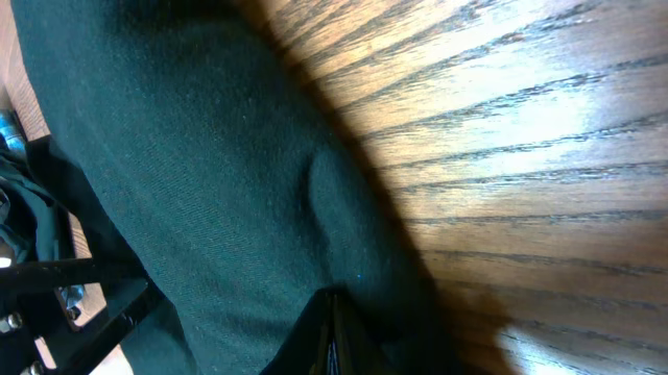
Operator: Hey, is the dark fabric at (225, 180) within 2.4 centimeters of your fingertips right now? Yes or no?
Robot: no
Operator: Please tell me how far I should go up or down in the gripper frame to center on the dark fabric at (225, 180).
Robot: up: 2.9 centimeters
